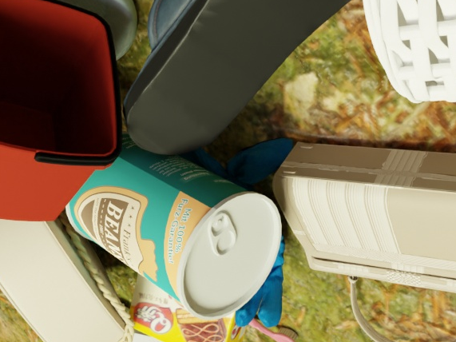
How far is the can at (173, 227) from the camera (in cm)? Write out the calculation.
Edges: (92, 174), (260, 294)
Physical size ≈ 16.1 cm
Size in the image = √((260 − 92)² + (294 − 174)²) = 206 px
Focal length ≈ 730 px
Depth = focal length × physical size / size in the image = 730 × 16.1 / 206 = 57.1 cm
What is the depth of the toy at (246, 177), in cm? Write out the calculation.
Edges: (245, 148), (268, 327)
Physical size ≈ 15.4 cm
Size in the image = √((268 − 245)² + (327 − 148)²) = 180 px
Depth = focal length × physical size / size in the image = 730 × 15.4 / 180 = 62.5 cm
